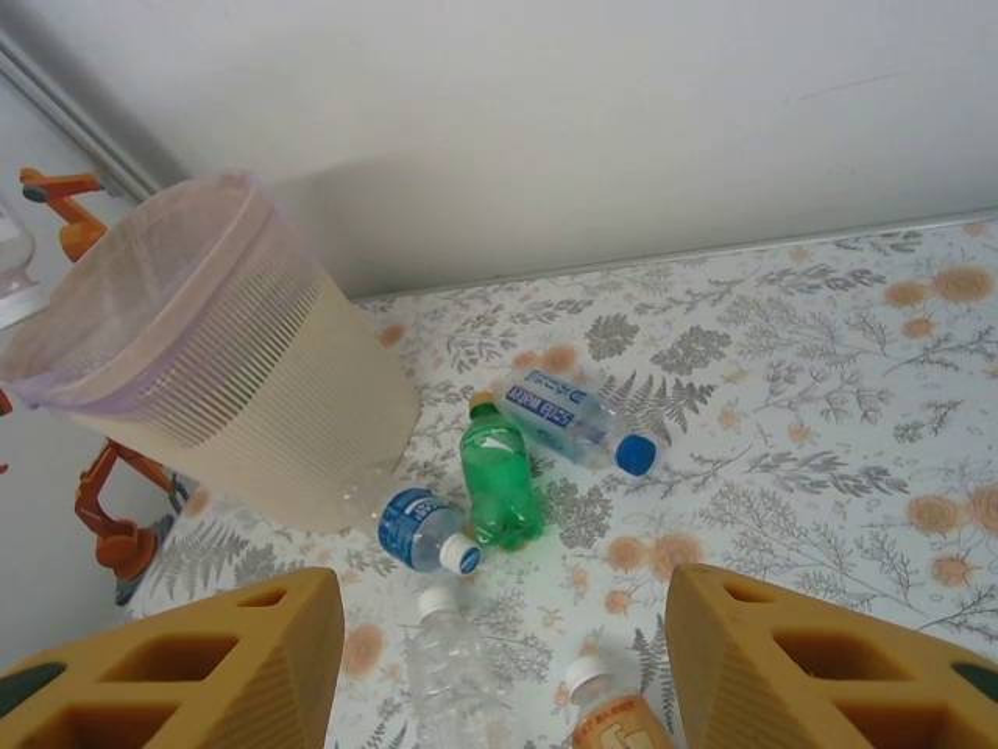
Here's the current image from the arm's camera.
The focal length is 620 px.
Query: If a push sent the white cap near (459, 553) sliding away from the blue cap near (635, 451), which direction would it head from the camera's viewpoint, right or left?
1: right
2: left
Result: 2: left
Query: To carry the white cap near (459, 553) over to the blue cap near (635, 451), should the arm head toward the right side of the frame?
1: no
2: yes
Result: 2: yes
